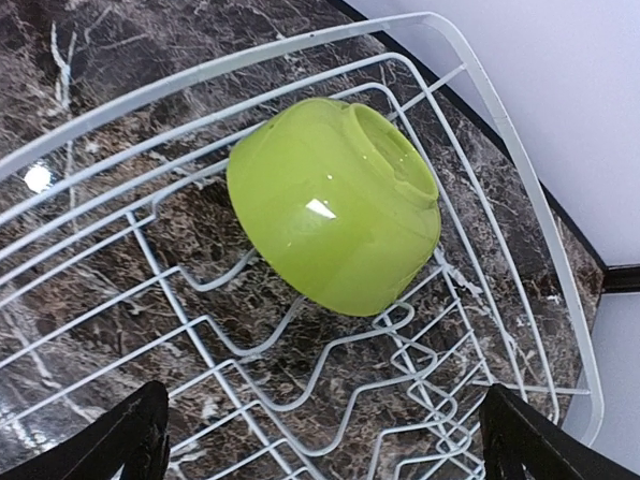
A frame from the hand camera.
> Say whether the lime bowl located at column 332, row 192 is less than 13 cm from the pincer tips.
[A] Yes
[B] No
A
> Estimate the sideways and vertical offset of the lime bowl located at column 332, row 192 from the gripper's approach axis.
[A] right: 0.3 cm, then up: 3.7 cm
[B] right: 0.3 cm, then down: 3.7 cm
A
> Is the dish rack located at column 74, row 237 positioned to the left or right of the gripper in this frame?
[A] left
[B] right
A
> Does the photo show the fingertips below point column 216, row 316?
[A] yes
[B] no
A
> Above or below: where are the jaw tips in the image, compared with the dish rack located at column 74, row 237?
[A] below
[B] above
A
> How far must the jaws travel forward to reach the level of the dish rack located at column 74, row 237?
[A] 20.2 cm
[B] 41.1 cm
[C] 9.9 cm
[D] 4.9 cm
C
